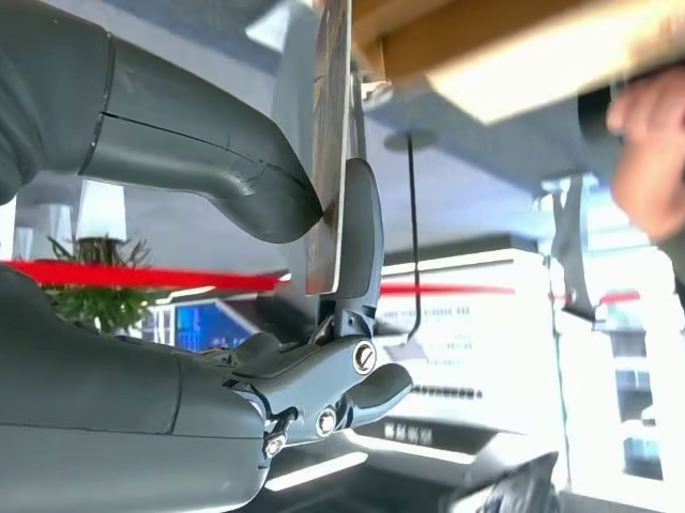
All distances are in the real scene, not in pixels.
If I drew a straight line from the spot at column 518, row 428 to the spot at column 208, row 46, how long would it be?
That's roughly 4.0 meters.
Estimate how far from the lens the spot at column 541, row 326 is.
It's 4.3 meters away.
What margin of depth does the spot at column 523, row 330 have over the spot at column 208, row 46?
It's 2.7 meters farther away.
